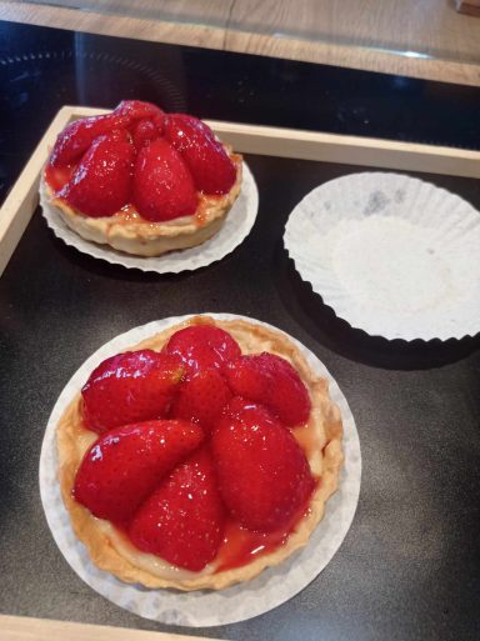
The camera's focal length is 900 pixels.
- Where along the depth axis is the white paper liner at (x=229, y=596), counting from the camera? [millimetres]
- I'd estimate 313mm.
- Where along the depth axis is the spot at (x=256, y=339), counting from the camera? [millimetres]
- I'd estimate 360mm.
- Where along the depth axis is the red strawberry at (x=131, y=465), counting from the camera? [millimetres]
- I'd estimate 297mm.
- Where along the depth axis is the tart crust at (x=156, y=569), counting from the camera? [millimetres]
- I'd estimate 304mm.
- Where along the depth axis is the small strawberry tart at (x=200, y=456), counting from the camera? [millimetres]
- I'd estimate 307mm.
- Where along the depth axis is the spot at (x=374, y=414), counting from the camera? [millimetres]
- I'd estimate 373mm.
